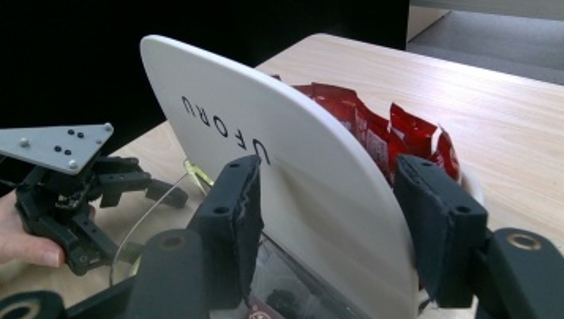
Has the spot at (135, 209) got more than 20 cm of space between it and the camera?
Yes
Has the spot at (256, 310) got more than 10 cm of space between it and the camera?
Yes
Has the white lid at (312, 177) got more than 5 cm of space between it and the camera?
Yes
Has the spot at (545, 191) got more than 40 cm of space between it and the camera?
No
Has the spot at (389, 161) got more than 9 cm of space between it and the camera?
Yes
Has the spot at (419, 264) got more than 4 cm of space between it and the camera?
Yes
